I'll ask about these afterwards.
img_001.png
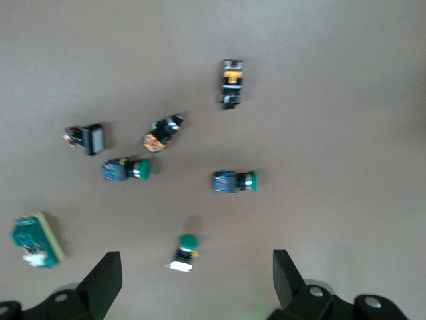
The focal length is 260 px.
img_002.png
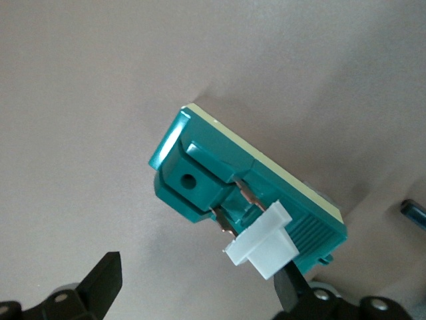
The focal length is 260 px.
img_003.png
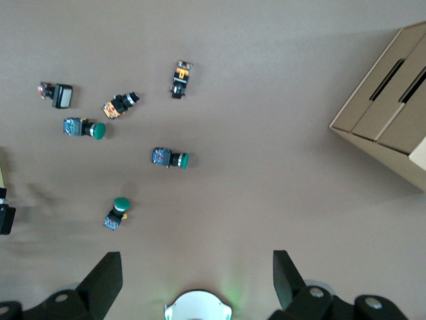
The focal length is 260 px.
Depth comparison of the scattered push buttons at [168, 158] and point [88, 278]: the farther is the scattered push buttons at [168, 158].
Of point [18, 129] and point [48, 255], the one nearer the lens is point [18, 129].
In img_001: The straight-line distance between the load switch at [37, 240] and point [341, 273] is 64.9 cm.
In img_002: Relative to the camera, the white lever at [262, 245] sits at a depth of 12.9 cm.
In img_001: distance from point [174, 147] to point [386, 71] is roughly 37.4 cm
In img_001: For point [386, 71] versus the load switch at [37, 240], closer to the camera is point [386, 71].
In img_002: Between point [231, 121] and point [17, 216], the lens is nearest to point [231, 121].
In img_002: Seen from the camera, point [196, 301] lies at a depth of 22.3 cm.
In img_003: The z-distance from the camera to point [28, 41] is 52.8 cm.
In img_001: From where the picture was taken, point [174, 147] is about 46.9 cm away.
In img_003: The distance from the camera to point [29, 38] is 52.6 cm.
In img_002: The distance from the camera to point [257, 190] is 14.1 cm.
